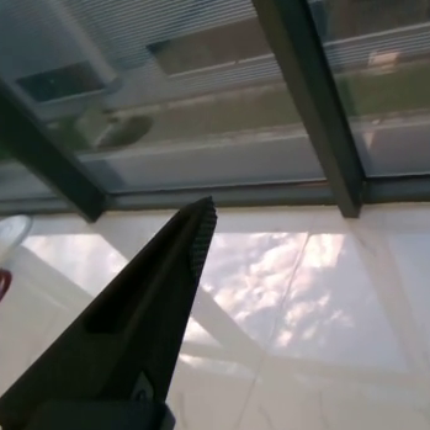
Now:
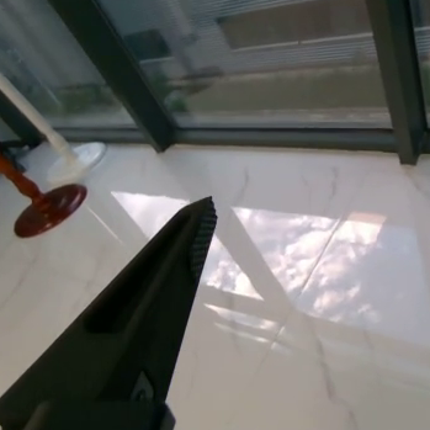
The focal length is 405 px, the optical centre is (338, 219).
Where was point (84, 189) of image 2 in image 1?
[8, 273]
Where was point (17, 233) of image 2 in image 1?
out of view
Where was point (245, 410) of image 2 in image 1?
out of view
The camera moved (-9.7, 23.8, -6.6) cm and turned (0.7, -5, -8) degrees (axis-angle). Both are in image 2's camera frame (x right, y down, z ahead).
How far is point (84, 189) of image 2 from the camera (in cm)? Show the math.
In image 1: (8, 273)
Lens distortion: too large to triangulate
Estimated depth ≈ 215.4 cm
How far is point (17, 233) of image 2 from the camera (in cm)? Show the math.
In image 1: out of view, so can't triangulate
Estimated depth ≈ 202.1 cm
